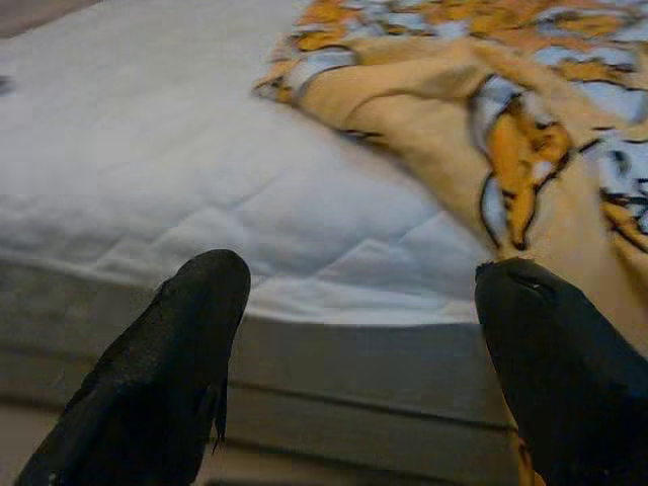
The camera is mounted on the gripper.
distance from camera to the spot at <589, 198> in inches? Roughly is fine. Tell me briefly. Depth: 14 inches.
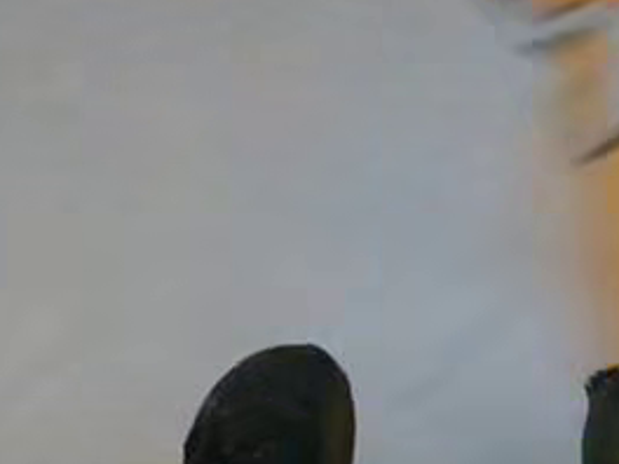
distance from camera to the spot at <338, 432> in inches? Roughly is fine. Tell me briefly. Depth: 3 inches.
